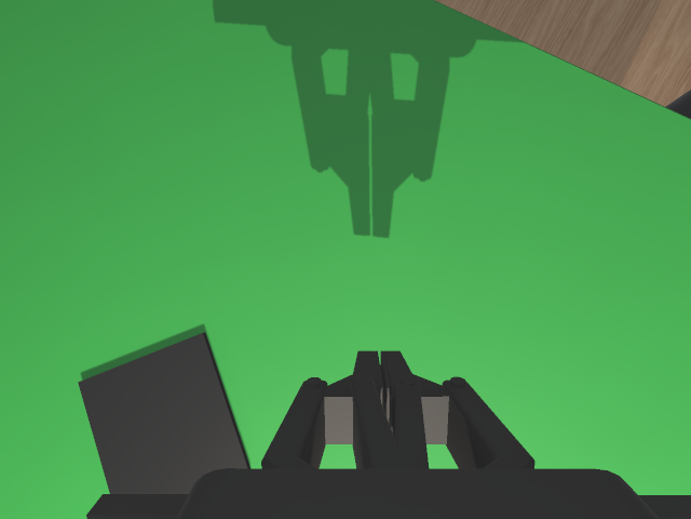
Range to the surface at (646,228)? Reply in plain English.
It's about 18.8 cm away.
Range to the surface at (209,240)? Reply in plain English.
20.8 cm from the camera.
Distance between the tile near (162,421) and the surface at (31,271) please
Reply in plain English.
About 11.0 cm.
